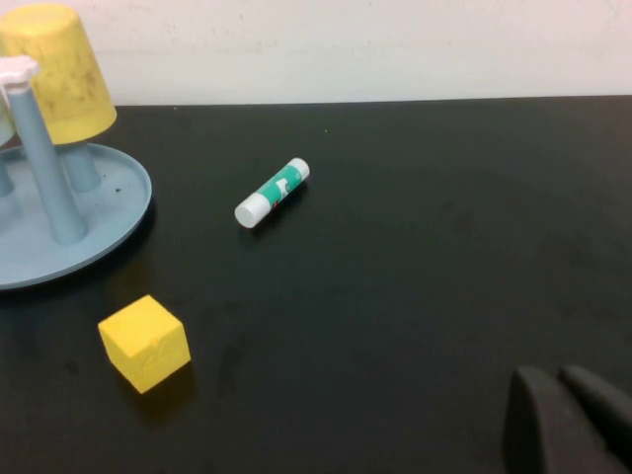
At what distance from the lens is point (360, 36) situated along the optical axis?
1.929 ft

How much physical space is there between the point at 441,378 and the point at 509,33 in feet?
1.30

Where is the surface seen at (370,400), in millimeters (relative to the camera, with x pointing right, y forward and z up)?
(35, 338, -88)

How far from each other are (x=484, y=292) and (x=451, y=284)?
2.2 cm

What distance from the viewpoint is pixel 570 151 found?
0.54m

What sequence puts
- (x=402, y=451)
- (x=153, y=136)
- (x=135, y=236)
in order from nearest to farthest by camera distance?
(x=402, y=451) → (x=135, y=236) → (x=153, y=136)

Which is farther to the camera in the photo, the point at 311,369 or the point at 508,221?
the point at 508,221

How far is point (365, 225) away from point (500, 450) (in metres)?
0.20

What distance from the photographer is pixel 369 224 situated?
461mm

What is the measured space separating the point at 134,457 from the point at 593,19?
569 mm

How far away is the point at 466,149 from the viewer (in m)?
0.55

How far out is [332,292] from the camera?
404 millimetres

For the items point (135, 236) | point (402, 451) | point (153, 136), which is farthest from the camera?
point (153, 136)

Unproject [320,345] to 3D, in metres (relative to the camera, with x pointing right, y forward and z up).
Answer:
(0.008, 0.369, -0.062)

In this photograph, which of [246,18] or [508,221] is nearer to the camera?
[508,221]

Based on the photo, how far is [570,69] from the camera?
24.51 inches

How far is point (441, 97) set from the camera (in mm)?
634

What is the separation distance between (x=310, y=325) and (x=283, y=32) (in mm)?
328

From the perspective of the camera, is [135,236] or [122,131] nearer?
[135,236]

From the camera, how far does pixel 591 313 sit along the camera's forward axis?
15.37 inches

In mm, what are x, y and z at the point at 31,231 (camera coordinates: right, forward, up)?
(-206, 448, 10)

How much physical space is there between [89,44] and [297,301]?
24.4 cm

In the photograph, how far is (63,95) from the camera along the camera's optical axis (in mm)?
424
